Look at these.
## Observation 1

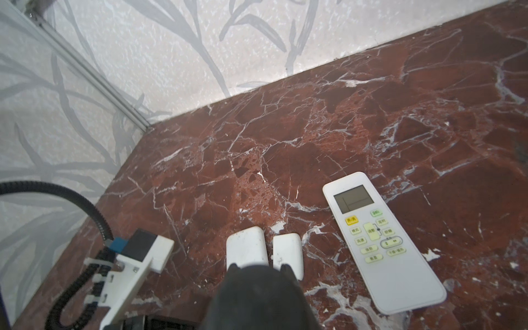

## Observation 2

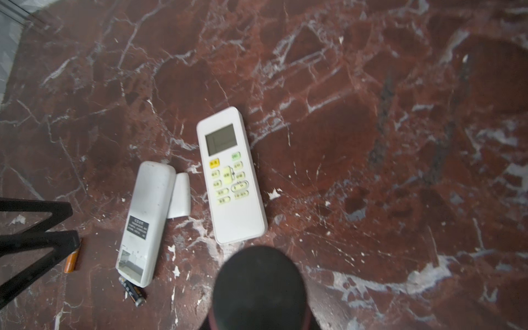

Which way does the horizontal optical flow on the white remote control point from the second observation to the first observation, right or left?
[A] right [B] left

A

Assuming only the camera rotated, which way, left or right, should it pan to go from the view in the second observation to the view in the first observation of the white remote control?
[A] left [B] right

A

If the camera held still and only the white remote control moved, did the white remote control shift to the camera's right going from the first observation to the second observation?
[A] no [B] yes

A

